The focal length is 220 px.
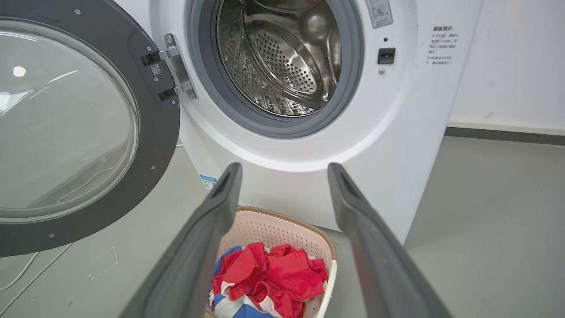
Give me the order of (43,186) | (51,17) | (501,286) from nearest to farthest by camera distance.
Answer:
(51,17) < (43,186) < (501,286)

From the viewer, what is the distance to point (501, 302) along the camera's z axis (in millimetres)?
442

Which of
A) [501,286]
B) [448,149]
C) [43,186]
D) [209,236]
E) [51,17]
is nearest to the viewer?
[209,236]

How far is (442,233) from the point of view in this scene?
590mm

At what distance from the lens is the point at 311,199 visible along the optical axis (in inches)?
22.16

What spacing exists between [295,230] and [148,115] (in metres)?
0.413

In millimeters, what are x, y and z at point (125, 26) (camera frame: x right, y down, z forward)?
(-276, -233, 378)

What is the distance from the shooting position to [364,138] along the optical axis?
0.411 metres

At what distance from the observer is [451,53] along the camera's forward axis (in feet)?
0.883

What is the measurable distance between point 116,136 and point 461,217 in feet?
2.928

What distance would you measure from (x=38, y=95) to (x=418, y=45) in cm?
54.7

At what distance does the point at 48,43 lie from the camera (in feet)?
0.991

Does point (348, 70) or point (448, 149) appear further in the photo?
point (448, 149)

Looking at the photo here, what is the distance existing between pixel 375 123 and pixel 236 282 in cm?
40.3

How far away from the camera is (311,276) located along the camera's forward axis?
43.8 centimetres

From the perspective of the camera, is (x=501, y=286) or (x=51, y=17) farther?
(x=501, y=286)

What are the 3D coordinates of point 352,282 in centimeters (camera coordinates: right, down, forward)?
(17.8, 31.0, 53.0)

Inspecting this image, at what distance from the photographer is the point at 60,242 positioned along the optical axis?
0.399 m

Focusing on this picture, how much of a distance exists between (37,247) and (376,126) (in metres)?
0.652

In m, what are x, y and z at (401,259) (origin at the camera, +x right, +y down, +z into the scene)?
(0.037, 0.031, 0.065)

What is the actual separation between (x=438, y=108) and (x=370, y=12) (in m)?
0.169

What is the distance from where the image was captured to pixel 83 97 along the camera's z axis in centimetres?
35.6

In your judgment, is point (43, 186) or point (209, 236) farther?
point (43, 186)
